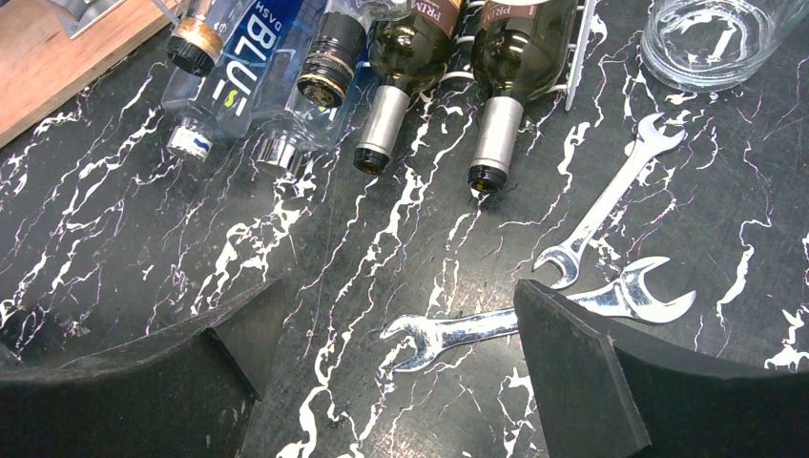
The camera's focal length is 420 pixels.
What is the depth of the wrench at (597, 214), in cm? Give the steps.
Physical size: about 14.0 cm
Opposite edges: (557, 267), (660, 132)
Size in the image = sqrt((660 - 557)^2 + (267 - 132)^2) = 170 px
Depth = focal length * physical size / size in the image = 420 * 14.0 / 170 = 34.6 cm
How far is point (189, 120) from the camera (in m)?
0.363
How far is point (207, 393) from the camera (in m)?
0.090
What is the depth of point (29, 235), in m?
0.442
